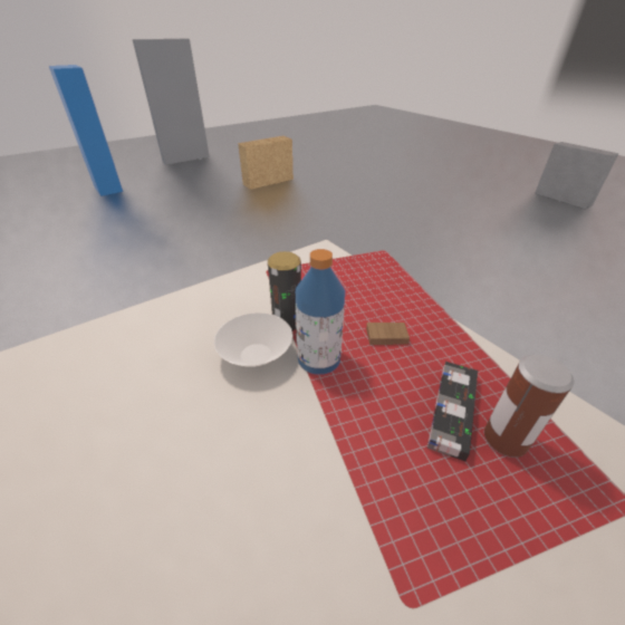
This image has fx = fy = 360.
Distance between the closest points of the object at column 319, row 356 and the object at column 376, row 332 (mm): 56
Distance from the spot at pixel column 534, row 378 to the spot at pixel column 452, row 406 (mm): 131
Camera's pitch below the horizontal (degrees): 39
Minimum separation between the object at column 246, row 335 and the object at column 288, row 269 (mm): 6
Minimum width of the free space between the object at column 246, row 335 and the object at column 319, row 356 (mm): 8
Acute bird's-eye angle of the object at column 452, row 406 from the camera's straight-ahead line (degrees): 23
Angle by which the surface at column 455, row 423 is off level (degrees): 0
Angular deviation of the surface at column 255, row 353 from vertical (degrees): 90
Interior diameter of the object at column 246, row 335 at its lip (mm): 118
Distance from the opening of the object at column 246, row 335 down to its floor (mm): 38
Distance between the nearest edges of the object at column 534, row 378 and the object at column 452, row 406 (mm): 17
